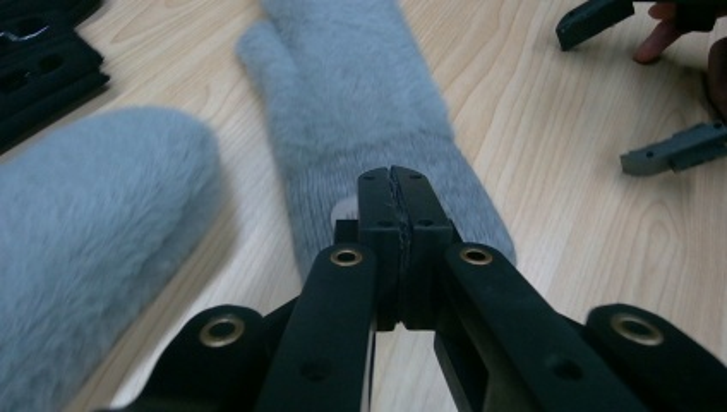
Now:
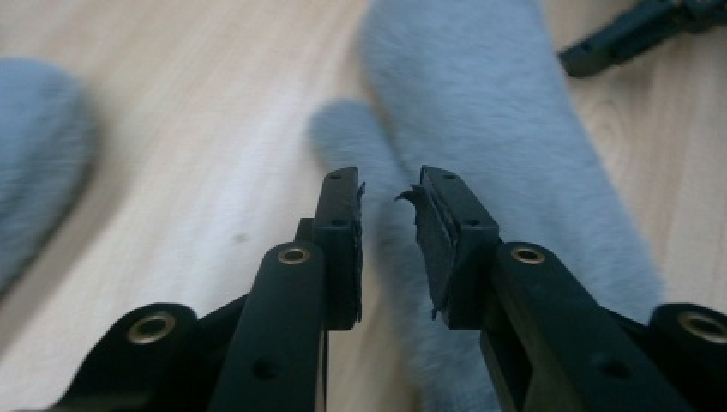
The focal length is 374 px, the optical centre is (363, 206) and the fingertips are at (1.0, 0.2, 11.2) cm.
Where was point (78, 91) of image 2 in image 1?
[219, 142]
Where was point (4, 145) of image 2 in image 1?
[168, 188]
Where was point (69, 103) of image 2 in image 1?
[215, 154]
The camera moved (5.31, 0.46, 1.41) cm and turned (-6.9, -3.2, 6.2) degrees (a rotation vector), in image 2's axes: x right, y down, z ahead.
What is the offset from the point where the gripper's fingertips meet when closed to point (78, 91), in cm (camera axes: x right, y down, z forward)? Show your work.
Same point in image 1: (219, 142)
Lens distortion: small
Corrected for the turn = (219, 142) rotated by (6.9, 3.2, -6.2) degrees = (231, 111)
Shift in x = 231 - 78 = 153 px
Pixels from centre = 231 - 363 = -132 px
Depth = (focal length * move right - pixels from centre * move ahead) / shift = (374 * 5.31 - (-132) * 1.41) / 153 = (1985.94 - (-186.12)) / 153 = 2172.06 / 153 = 14.2 cm
Right of the camera ~ -11.0 cm
Down from the camera ~ -4.4 cm
From the fingertips = (right, down, depth) - fingertips = (-11.0, -4.4, 14.2) - (1.0, 0.2, 11.2) = (-12.0, -4.6, 3.0) cm
Is that point where the fingertips would close? no
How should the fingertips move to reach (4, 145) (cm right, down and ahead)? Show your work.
Same point in image 1: (168, 188)
Lens distortion: small
Corrected for the turn = (168, 188) rotated by (6.9, 3.2, -6.2) degrees = (189, 163)
Shift in x = 189 - 4 = 185 px
Pixels from centre = 189 - 363 = -174 px
Depth = (focal length * move right - pixels from centre * move ahead) / shift = (374 * 5.31 - (-174) * 1.41) / 185 = (1985.94 - (-245.34)) / 185 = 2231.28 / 185 = 12.1 cm
Right of the camera ~ -11.8 cm
Down from the camera ~ -2.0 cm
From the fingertips = (right, down, depth) - fingertips = (-11.8, -2.0, 12.1) - (1.0, 0.2, 11.2) = (-12.8, -2.2, 0.9) cm
Is that point where the fingertips would close? no
